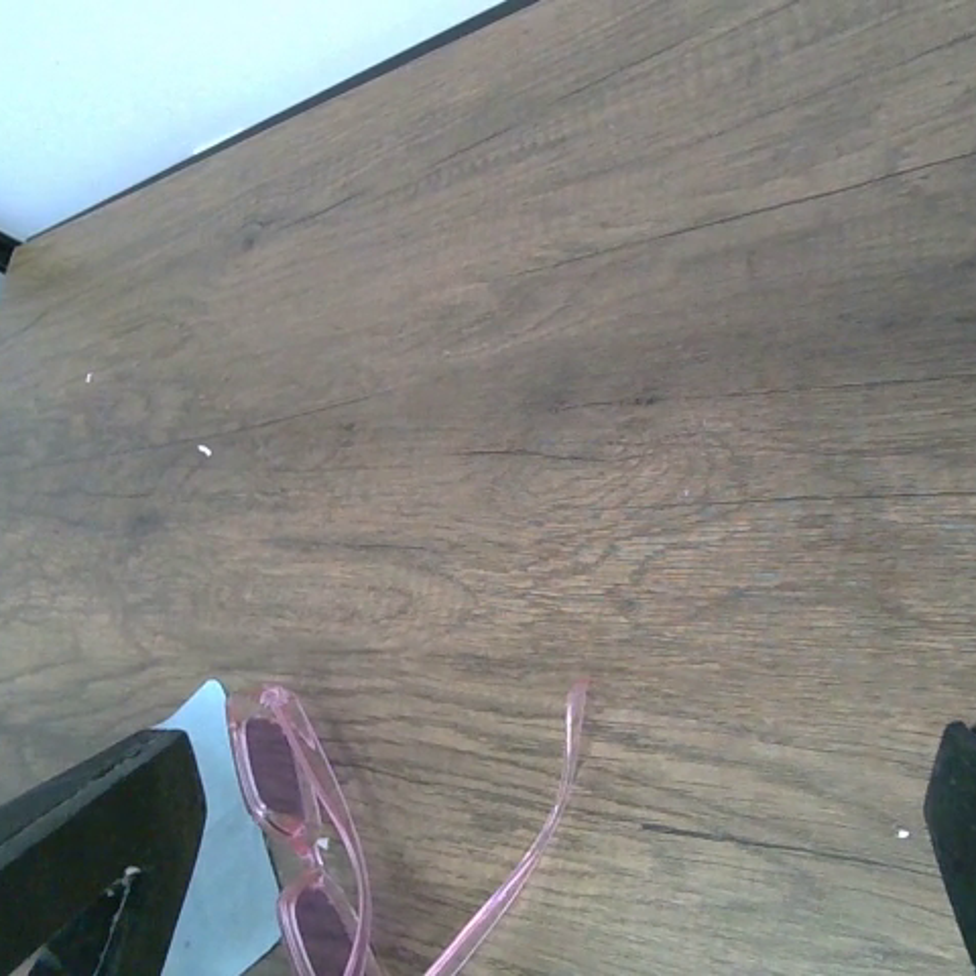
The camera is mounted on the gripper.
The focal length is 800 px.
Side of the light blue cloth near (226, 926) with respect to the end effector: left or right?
left
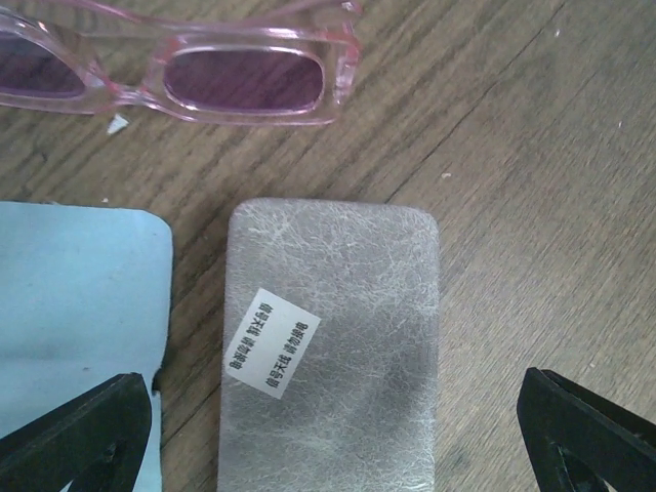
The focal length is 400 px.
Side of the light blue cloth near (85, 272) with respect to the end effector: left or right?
left
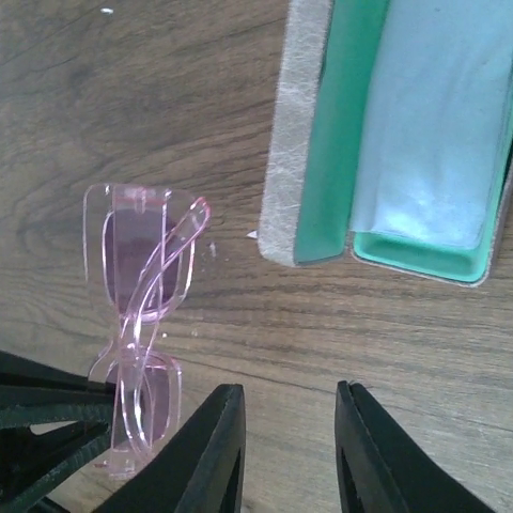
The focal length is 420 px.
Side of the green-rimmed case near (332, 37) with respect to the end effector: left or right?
right
